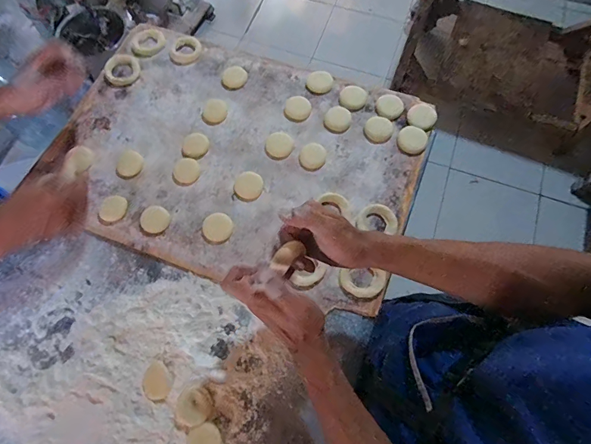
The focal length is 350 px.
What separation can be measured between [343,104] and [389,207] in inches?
8.02

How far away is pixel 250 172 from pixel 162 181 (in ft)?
0.486

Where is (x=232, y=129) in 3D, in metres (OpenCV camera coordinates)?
(-0.113, -0.163, 0.618)

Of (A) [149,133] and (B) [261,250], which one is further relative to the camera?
(A) [149,133]

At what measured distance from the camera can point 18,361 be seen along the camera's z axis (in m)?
0.495

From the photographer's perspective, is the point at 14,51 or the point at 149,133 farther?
the point at 14,51

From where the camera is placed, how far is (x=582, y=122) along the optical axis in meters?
1.597

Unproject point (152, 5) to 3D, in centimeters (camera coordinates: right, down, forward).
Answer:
(-72.2, -109.2, 174.7)

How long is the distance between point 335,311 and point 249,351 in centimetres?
13.7

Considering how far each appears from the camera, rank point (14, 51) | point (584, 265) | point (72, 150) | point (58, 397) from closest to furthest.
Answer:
point (584, 265)
point (58, 397)
point (72, 150)
point (14, 51)

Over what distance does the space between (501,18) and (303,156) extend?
65.21 inches

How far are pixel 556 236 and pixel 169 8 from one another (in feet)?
6.990

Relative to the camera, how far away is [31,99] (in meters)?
0.535

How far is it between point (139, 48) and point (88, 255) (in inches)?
16.17

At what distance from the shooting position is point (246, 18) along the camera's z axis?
199.3cm

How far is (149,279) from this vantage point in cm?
53.8

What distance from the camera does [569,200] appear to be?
1544 mm

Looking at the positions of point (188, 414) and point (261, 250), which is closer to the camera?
point (188, 414)

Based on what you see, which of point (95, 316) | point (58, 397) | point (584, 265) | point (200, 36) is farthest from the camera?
point (200, 36)

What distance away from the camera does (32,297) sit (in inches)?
20.63

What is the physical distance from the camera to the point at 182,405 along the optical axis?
463 mm

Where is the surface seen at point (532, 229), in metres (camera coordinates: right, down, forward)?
(1.021, 0.031, 1.581)

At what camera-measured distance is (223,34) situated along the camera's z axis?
195.6 cm
